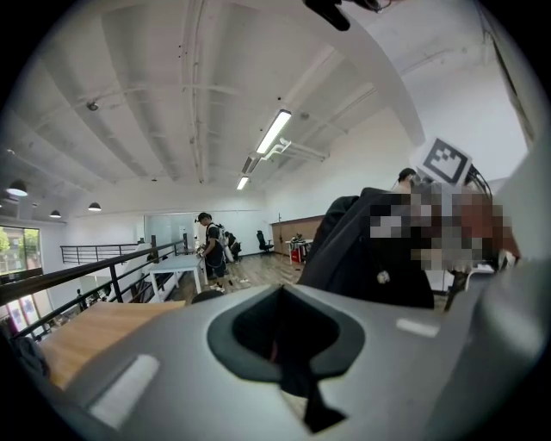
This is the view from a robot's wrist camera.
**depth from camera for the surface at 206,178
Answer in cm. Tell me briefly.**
The distance from the camera to the surface at 206,178 is 464.2 centimeters.

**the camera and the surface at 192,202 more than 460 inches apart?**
Nope.

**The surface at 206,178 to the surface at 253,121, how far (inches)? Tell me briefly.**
As the crow flies, the surface at 206,178 to the surface at 253,121 is 129.7 inches.

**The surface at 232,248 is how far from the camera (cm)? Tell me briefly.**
Looking through the camera, the surface at 232,248 is about 464.5 centimeters away.

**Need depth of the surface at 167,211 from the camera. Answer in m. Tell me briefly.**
In camera coordinates, the surface at 167,211 has a depth of 4.446 meters.

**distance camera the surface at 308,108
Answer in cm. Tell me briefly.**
Relative to the camera, the surface at 308,108 sits at a depth of 198.3 centimeters.

